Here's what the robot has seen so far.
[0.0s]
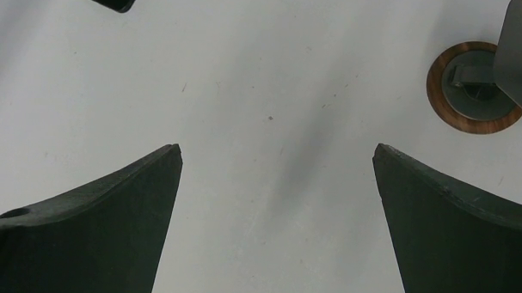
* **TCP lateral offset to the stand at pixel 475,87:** Right 0.19 m.
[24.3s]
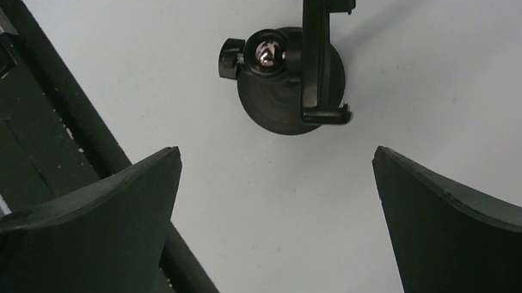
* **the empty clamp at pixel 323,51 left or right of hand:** Right.
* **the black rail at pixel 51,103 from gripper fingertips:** 0.36 m.
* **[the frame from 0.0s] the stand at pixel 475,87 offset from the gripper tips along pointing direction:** 0.14 m.
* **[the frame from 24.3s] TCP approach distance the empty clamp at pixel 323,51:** 0.05 m.
